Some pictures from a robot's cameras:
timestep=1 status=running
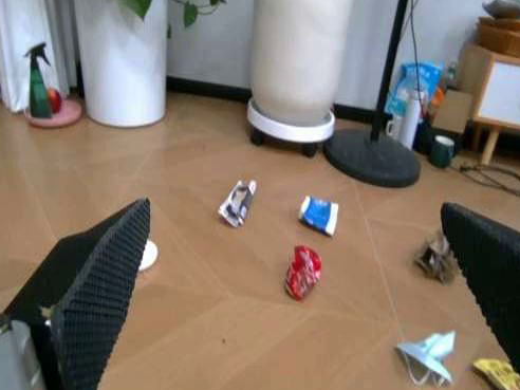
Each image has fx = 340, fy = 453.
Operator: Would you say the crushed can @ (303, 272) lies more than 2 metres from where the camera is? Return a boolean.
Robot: False
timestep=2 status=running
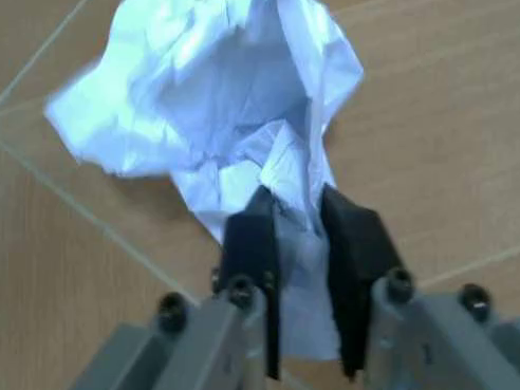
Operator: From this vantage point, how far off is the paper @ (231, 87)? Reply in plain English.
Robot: The z-distance from the camera to the paper @ (231, 87) is 0.14 metres.
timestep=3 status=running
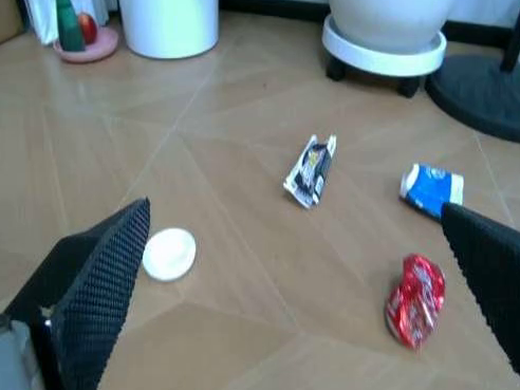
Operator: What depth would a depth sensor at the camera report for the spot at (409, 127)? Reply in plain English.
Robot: In this image, the depth of the spot at (409, 127) is roughly 0.95 metres.
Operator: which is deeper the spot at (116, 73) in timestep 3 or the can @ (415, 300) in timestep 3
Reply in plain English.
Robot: In terms of distance to the camera, between the spot at (116, 73) in timestep 3 and the can @ (415, 300) in timestep 3 the larger belongs to the spot at (116, 73) in timestep 3.
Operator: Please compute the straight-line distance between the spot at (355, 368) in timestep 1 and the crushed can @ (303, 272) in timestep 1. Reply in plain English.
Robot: Between the spot at (355, 368) in timestep 1 and the crushed can @ (303, 272) in timestep 1, the distance is 0.21 metres.
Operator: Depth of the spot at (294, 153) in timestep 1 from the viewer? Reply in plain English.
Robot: The spot at (294, 153) in timestep 1 has a depth from the camera of 1.47 metres.
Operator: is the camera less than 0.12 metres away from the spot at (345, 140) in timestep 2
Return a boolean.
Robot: False
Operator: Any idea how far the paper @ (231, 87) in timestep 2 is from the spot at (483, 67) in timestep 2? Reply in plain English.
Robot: distance from the paper @ (231, 87) in timestep 2 to the spot at (483, 67) in timestep 2 is roughly 0.16 metres
